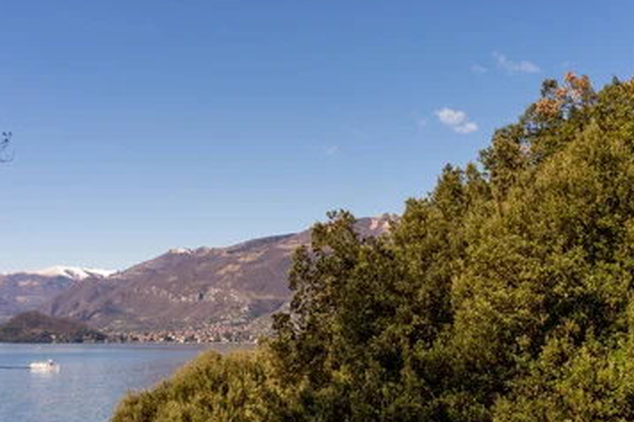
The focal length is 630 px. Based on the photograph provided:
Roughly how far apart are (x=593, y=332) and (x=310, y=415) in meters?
6.76

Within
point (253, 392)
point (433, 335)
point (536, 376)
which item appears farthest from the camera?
point (253, 392)

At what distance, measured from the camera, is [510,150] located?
1977 centimetres

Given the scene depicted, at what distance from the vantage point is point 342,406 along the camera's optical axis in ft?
48.8

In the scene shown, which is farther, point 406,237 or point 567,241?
point 406,237

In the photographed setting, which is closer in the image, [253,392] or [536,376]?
[536,376]

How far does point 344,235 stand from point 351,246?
15.0 inches

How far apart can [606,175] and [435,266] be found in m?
4.67

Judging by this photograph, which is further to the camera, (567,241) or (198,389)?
(198,389)

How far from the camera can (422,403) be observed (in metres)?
14.8

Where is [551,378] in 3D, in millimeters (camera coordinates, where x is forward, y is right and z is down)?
(13683, 5117, 3661)

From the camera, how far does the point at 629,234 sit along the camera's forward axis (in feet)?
46.7

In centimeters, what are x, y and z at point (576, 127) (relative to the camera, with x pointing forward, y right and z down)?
(1885, 770, -247)

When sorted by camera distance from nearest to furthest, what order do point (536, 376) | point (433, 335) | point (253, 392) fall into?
point (536, 376), point (433, 335), point (253, 392)

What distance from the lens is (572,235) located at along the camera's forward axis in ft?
48.0

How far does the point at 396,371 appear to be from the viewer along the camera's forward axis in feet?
51.3

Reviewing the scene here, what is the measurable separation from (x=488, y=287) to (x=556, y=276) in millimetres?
1519

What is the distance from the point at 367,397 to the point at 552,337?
443 centimetres

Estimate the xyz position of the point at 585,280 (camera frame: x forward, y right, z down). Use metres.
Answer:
(13.91, 5.92, 1.54)

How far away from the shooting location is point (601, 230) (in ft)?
48.3

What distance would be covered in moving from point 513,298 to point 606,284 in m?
2.00

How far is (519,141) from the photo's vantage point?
72.0 ft

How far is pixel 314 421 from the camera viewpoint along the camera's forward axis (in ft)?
48.4
